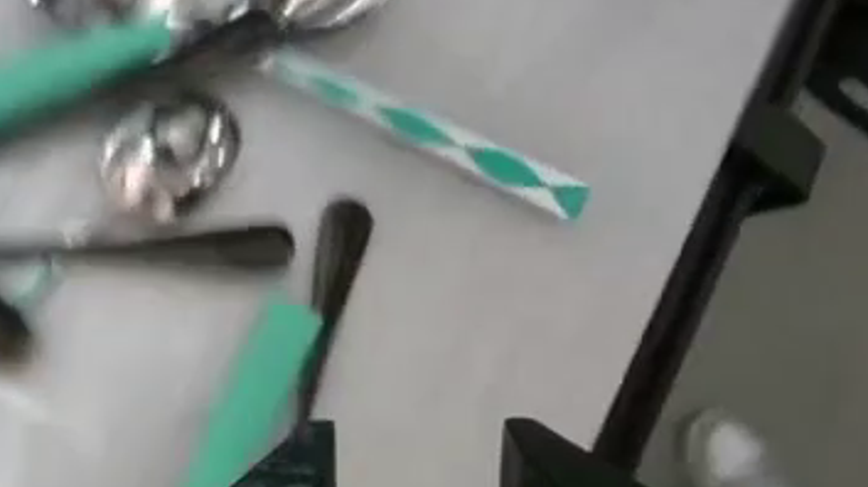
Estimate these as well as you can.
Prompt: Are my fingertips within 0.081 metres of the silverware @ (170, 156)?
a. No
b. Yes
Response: a

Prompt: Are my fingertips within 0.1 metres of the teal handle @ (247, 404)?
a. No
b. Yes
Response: a

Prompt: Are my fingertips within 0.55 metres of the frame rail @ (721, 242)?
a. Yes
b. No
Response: a

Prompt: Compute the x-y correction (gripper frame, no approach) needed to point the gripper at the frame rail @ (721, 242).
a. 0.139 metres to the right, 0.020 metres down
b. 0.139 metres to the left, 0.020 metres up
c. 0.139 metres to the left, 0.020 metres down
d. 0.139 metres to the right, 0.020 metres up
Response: a

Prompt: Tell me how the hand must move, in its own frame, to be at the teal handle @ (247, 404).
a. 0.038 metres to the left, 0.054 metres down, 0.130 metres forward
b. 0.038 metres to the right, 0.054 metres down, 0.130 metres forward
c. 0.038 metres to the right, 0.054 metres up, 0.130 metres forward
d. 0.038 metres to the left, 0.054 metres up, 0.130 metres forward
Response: a

